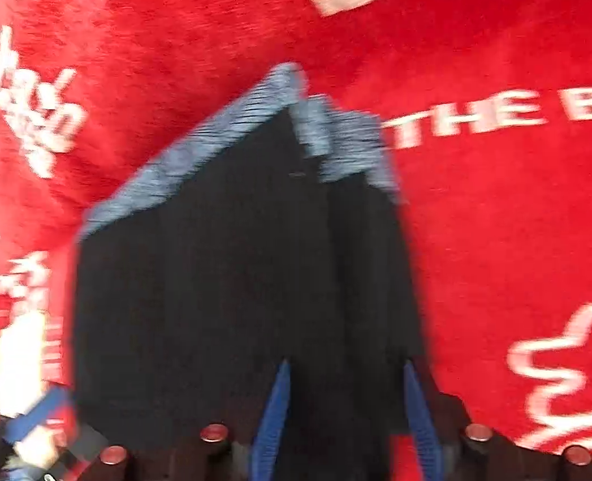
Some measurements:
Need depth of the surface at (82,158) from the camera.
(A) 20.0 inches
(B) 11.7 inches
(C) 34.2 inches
B
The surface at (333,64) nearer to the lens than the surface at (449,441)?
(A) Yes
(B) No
B
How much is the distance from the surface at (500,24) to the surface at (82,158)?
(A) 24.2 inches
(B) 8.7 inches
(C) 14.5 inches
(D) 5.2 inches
C
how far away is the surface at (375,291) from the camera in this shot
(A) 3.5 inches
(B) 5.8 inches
B
